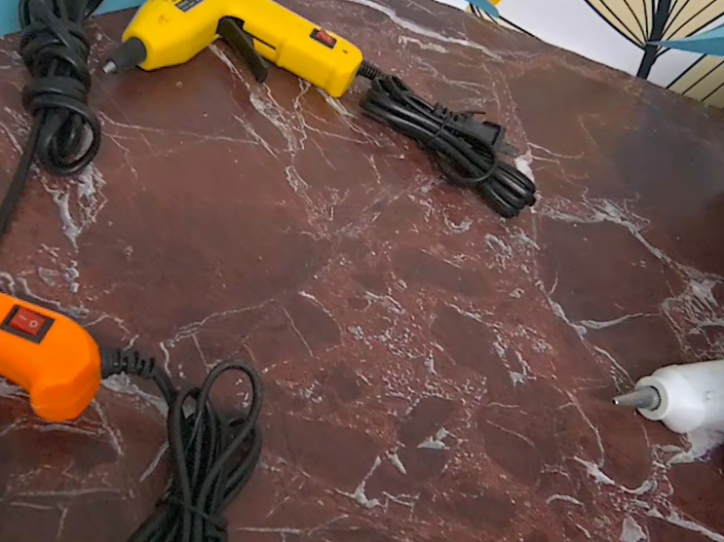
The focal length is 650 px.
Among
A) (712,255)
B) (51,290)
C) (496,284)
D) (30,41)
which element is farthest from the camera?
(712,255)

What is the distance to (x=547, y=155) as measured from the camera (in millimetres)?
446

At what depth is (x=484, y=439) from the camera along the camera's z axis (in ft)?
0.98

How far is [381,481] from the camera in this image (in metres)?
0.27

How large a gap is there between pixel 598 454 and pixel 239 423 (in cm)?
17.3

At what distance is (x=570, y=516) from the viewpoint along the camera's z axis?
29.5 cm

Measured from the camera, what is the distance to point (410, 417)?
291 mm

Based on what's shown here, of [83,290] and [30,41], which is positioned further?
[30,41]

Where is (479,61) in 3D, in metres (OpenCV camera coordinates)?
(0.081, -0.141, 0.483)

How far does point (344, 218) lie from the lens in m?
0.34

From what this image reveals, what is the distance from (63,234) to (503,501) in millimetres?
214

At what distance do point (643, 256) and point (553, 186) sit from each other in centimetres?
6.5

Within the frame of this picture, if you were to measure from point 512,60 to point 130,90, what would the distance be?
0.29m

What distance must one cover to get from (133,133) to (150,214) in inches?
1.95

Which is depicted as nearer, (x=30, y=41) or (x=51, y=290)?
(x=51, y=290)

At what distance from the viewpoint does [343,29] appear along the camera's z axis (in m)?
0.44

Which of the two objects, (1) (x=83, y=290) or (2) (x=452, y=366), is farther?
(2) (x=452, y=366)

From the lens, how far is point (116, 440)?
0.23 m

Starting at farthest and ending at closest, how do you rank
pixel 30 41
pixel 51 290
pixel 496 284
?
pixel 496 284
pixel 30 41
pixel 51 290

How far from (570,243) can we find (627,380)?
82 millimetres

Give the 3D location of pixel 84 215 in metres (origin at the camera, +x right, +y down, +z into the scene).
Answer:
(-0.126, -0.023, 0.280)

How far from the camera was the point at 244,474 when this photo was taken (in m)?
0.23

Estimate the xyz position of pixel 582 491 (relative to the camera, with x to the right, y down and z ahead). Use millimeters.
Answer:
(94, 90, 306)
